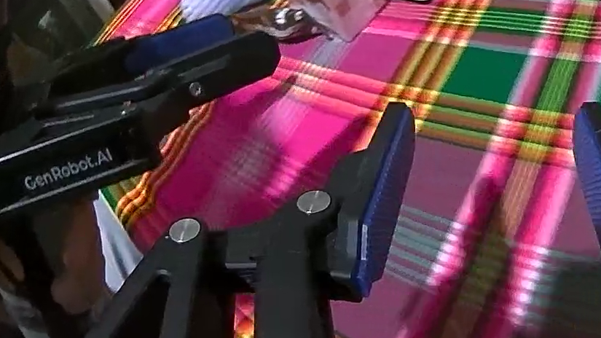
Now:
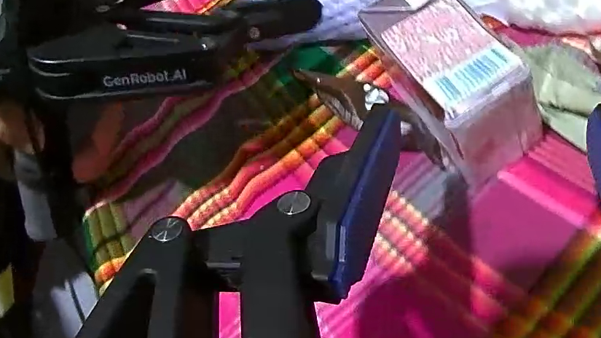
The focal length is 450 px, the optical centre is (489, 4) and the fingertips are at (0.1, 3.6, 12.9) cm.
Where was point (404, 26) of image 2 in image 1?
out of view
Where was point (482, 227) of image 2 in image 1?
[356, 58]
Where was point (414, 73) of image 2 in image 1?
out of view
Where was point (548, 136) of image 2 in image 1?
[390, 1]
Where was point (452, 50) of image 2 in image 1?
out of view
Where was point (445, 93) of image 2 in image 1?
out of view
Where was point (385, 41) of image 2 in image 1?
out of view
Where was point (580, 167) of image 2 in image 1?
[412, 10]
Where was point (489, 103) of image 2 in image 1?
out of view
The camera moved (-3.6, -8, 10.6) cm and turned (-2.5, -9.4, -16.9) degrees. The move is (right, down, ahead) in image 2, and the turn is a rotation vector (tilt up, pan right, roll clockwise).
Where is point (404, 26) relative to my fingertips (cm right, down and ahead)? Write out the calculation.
Match in image 1: out of view, so can't triangulate
Depth ≈ 16.6 cm
Right of the camera = (x − centre x) × depth / focal length = (404 − 489) × 16.6 / 450 = -3.1 cm
Down from the camera = (y − centre y) × depth / focal length = (26 − 4) × 16.6 / 450 = 0.8 cm
Offset = (right, down, depth) − fingertips = (-3.1, 0.8, 16.6) − (0.1, 3.6, 12.9) = (-3.2, -2.8, 3.7) cm
If I closed now, would that point be between the fingertips? no
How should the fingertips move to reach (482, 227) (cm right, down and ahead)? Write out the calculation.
Match in image 1: (356, 58)
Lens distortion: too large to triangulate
Depth ≈ 15.4 cm
Right of the camera ≈ -0.3 cm
Down from the camera ≈ 8.4 cm
Offset = (right, down, depth) − fingertips = (-0.3, 8.4, 15.4) − (0.1, 3.6, 12.9) = (-0.4, 4.8, 2.5) cm
If I closed now, would that point be between the fingertips? no
